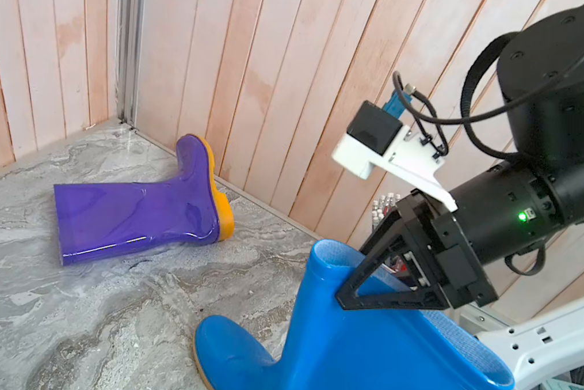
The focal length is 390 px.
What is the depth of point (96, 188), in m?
0.630
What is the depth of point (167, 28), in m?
0.771
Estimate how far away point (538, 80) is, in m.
0.214
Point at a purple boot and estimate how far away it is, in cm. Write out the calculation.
Pixel: (118, 219)
Opposite edges: (56, 209), (215, 186)
Apparent size = sqrt((215 - 56)^2 + (209 - 186)^2) = 161 px
True size ≈ 25.0 cm
Depth = focal length * true size / apparent size = 390 * 25.0 / 161 = 60.6 cm
